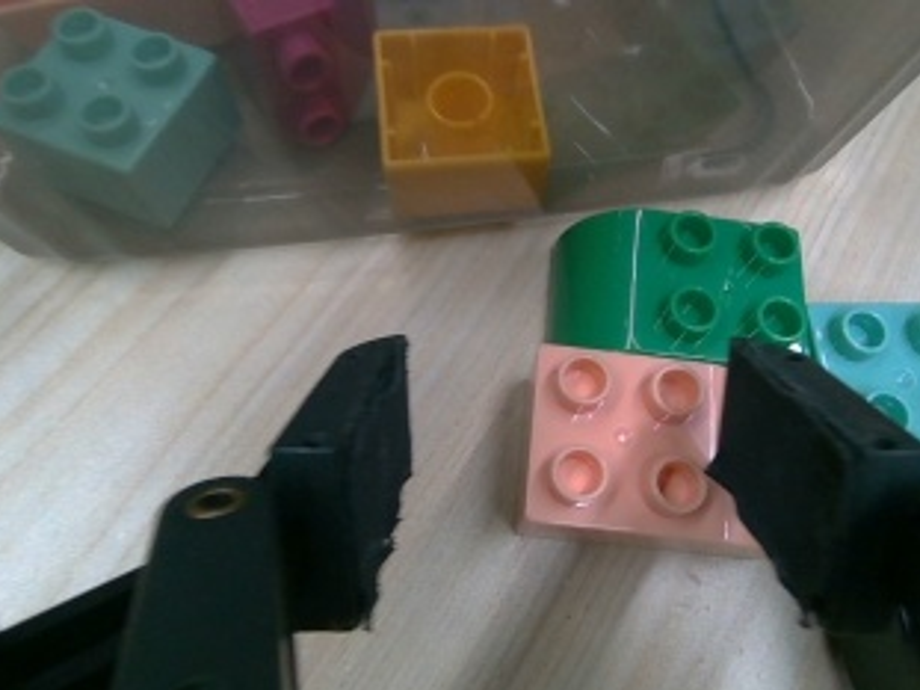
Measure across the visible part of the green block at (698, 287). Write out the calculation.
Real span ≈ 4.9 cm
Endpoints: (555, 271), (802, 299)
Span in pixels = sqrt((802 - 555)^2 + (299 - 271)^2) = 249 px
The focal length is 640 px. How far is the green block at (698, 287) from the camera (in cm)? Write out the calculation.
Distance from the camera = focal length * real span / span in pixels = 640 * 4.9 / 249 = 12.6 cm
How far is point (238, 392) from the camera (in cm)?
12.8
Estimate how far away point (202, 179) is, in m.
0.11
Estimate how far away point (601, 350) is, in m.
0.12
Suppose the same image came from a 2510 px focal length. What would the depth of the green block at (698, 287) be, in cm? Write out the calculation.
Distance from the camera = focal length * real span / span in pixels = 2510 * 4.9 / 249 = 49.4 cm
